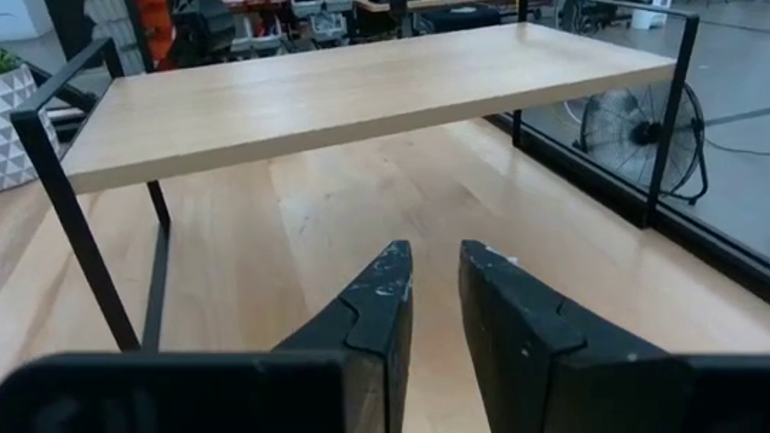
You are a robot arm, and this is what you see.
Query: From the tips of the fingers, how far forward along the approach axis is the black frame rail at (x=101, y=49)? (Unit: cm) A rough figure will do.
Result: About 27cm
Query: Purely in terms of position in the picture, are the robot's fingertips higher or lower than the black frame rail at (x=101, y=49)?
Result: Lower
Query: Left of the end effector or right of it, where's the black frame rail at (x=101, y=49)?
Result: Left
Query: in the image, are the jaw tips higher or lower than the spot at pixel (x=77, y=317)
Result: Higher
